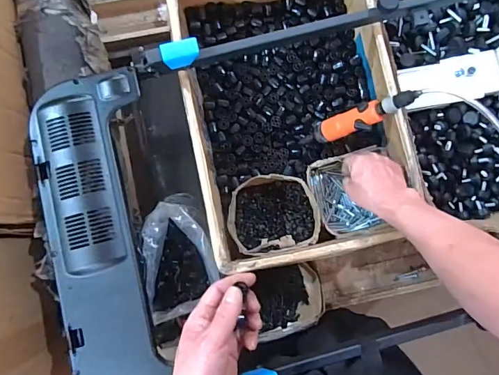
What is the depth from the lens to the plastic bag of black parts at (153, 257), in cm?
65.2
